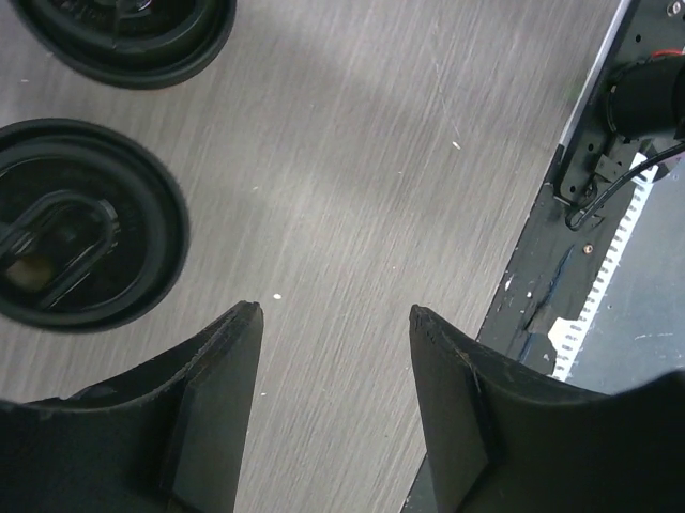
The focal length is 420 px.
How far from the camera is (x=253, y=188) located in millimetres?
296

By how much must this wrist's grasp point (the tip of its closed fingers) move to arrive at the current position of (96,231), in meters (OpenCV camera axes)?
(-0.094, -0.029, 0.015)

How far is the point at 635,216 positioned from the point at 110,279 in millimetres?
465

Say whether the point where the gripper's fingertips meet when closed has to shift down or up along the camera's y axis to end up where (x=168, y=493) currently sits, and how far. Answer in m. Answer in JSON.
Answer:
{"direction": "down", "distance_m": 0.022}

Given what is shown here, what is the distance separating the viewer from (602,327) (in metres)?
0.436

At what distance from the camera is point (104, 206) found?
16.2 centimetres

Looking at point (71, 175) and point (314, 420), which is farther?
point (314, 420)

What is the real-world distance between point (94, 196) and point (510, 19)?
0.331 metres

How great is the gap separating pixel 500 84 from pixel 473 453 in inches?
13.14

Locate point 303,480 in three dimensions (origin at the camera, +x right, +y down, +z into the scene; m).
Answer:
(-0.035, 0.192, 0.361)

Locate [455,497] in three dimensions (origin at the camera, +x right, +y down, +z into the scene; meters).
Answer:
(0.025, 0.053, 0.092)

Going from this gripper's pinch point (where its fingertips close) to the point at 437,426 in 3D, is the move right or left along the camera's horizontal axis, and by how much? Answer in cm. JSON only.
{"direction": "right", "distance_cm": 2.8}

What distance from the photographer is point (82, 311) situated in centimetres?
16.7

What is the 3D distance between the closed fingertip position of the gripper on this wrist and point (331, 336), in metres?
0.196

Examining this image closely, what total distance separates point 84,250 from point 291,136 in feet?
0.557

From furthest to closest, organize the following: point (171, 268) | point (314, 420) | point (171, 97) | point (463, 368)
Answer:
point (314, 420) > point (171, 97) > point (171, 268) > point (463, 368)

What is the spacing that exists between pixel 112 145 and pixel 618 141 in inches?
15.80

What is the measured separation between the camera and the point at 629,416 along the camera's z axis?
0.138 ft

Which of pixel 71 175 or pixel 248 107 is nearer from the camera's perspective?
pixel 71 175

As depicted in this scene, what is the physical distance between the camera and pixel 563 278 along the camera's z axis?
1.324ft

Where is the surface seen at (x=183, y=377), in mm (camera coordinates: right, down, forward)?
(-31, 23, 82)

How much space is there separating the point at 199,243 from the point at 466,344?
232 mm

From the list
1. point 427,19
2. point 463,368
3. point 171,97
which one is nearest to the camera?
point 463,368

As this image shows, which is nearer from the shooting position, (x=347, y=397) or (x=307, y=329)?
(x=307, y=329)

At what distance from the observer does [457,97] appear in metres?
0.332

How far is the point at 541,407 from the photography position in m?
0.054

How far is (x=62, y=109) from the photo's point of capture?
25.0 cm
